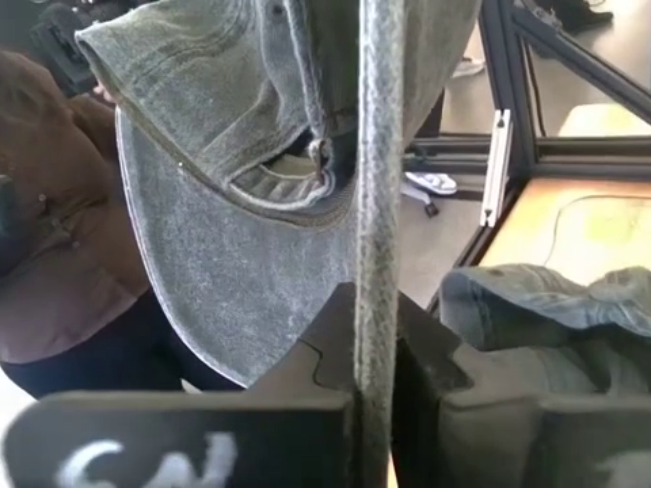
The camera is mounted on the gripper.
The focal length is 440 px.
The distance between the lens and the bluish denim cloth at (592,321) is 25.5 cm.
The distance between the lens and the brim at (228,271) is 17.2 cm.
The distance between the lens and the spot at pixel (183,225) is 17.5 cm.
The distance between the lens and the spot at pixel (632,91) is 48.0 cm.
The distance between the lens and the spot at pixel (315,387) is 6.1 cm.
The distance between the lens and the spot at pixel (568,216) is 54.6 cm.
